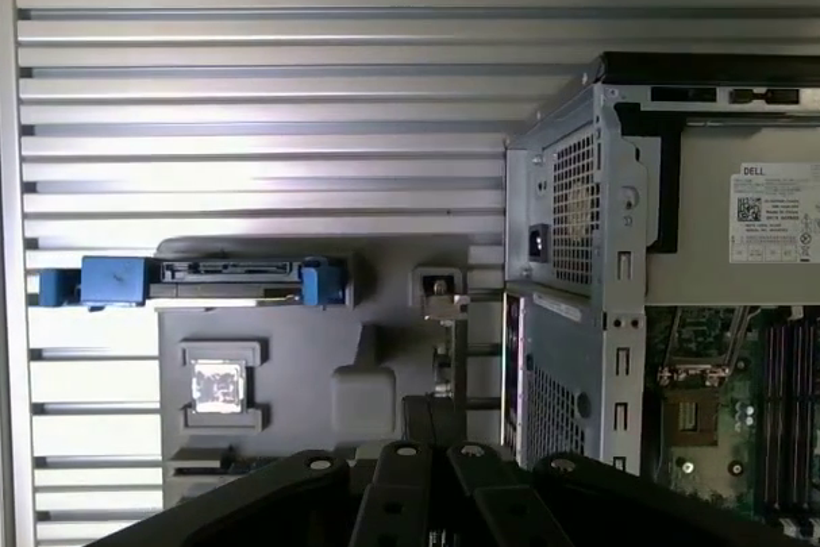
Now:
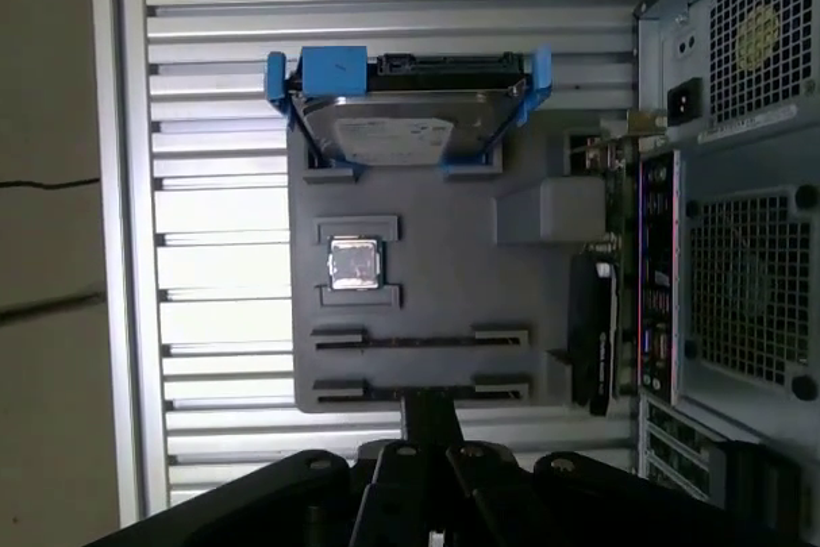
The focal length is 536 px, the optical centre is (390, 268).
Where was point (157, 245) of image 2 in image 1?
[31, 359]
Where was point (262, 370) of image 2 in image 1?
[133, 483]
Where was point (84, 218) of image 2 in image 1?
hidden
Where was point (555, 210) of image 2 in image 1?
[342, 406]
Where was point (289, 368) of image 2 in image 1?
[159, 481]
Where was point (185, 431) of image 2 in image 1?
[57, 541]
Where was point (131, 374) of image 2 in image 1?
[3, 485]
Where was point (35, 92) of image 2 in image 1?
out of view
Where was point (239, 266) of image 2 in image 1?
[111, 382]
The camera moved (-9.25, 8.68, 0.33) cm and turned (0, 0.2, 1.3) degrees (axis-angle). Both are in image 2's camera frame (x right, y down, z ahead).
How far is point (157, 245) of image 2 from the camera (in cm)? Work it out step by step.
Same point in image 1: (31, 359)
Lens distortion: small
Without the rotation = (31, 359) rotated by (0, -0.2, -1.3) degrees = (30, 367)
Parallax in x = 30 - 157 = -127 px
Pixels from centre = 30 - 390 = -360 px
Depth = (focal length · move right - pixels from centre · move ahead) / parallax = (536 · (-9.25) - (-360) · 0.33) / (-127) = (-4958 - (-118.8)) / (-127) = -4839.2 / (-127) = 38.1 cm
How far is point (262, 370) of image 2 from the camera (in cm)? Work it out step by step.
Same point in image 1: (133, 483)
Lens distortion: small
Without the rotation = (133, 483) rotated by (0, -0.2, -1.3) degrees = (136, 489)
Parallax in x = 136 - 262 = -126 px
Pixels from centre = 136 - 390 = -254 px
Depth = (focal length · move right - pixels from centre · move ahead) / parallax = (536 · (-9.25) - (-254) · 0.33) / (-126) = (-4958 - (-83.82)) / (-126) = -4874.18 / (-126) = 38.7 cm
